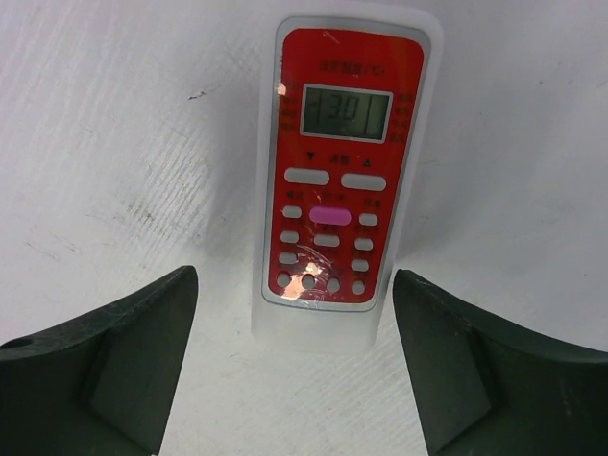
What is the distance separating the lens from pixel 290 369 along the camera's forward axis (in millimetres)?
189

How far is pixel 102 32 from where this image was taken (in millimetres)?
124

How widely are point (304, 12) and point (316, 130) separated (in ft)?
0.106

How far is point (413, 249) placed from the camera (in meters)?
0.157

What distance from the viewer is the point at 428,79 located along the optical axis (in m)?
0.114

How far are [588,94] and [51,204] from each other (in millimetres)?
205

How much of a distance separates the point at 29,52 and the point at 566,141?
0.628 feet

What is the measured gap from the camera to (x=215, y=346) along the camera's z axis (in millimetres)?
183

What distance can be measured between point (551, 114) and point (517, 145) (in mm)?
15

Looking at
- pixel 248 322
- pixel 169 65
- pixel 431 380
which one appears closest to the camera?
pixel 431 380

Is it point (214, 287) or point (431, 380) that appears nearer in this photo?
point (431, 380)

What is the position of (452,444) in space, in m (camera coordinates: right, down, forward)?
(0.036, 0.053, 0.092)

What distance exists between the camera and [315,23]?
10.3 cm

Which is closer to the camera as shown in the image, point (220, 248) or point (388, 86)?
point (388, 86)

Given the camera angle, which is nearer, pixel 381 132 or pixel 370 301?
pixel 381 132

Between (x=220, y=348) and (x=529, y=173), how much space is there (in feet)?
0.508

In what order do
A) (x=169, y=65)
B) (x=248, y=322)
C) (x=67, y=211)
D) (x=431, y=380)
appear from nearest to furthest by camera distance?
1. (x=431, y=380)
2. (x=169, y=65)
3. (x=67, y=211)
4. (x=248, y=322)

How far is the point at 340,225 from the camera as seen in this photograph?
0.131 m

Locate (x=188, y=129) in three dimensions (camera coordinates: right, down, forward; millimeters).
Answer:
(-42, -36, 137)

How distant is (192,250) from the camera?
0.160 meters

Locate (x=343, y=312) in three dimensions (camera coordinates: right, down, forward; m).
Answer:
(0.015, 0.033, 0.148)

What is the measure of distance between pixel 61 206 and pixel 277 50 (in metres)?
0.110

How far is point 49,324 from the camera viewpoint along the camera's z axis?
180 millimetres
